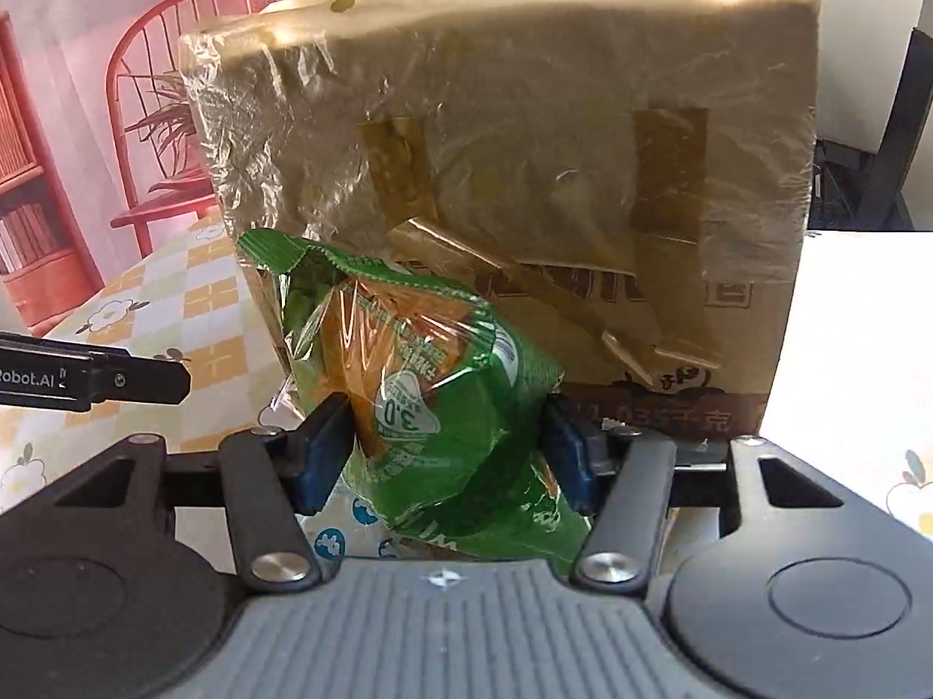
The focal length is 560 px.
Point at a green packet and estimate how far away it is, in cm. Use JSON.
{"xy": [447, 392], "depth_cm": 11.3}
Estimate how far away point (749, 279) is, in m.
0.204
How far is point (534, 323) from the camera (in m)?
0.254
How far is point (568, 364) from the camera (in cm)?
25.9
